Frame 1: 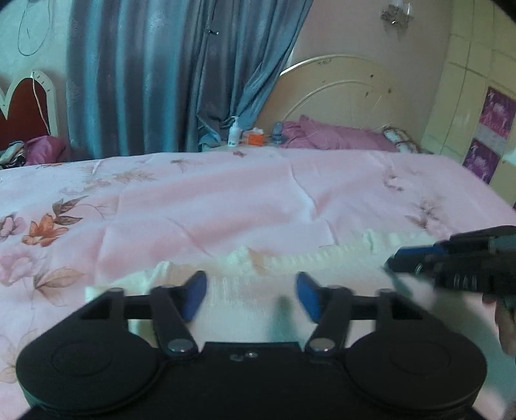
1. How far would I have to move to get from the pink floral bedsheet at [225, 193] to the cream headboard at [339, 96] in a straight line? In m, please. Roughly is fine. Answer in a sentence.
The distance from the pink floral bedsheet at [225, 193] to the cream headboard at [339, 96] is 1.64 metres.
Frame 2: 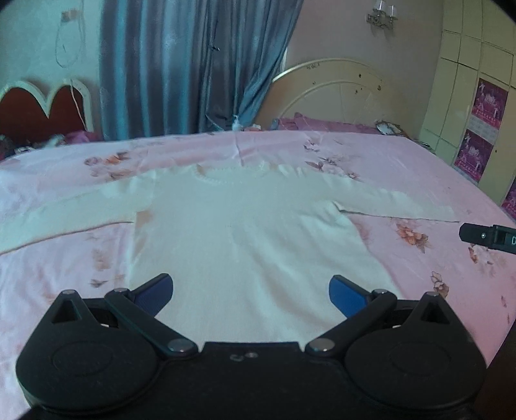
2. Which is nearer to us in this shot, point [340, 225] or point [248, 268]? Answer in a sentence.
Of point [340, 225] and point [248, 268], the lower depth value goes to point [248, 268].
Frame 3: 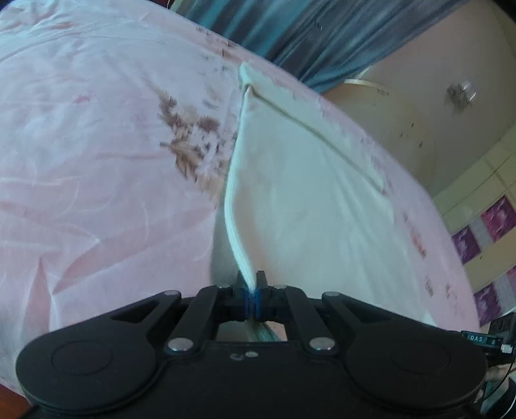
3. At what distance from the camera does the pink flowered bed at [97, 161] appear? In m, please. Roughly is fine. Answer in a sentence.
Along the camera's viewing axis, the pink flowered bed at [97, 161] is 0.14 metres out.
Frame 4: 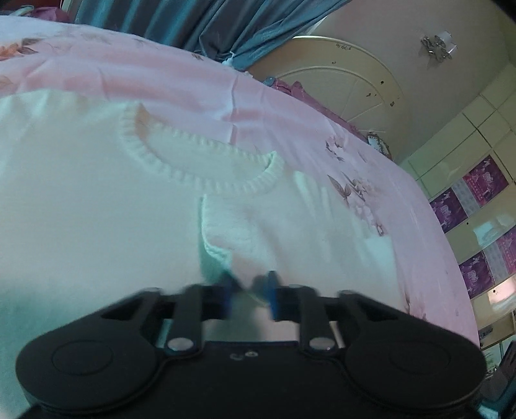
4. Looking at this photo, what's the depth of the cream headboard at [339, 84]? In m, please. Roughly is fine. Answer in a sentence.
Looking through the camera, the cream headboard at [339, 84] is about 1.48 metres away.
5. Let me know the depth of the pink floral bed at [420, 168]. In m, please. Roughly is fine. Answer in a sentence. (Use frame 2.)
Seen from the camera, the pink floral bed at [420, 168] lies at a depth of 0.68 metres.
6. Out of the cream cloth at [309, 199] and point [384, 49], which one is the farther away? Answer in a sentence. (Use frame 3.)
Of the cream cloth at [309, 199] and point [384, 49], the more distant from the viewpoint is point [384, 49].
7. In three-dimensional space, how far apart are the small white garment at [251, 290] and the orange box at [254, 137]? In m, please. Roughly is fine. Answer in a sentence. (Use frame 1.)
The direct distance between the small white garment at [251, 290] and the orange box at [254, 137] works out to 1.30 metres.
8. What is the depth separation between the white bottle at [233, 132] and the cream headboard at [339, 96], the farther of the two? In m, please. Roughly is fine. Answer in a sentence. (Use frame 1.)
The depth of the cream headboard at [339, 96] exceeds that of the white bottle at [233, 132] by 0.20 metres.
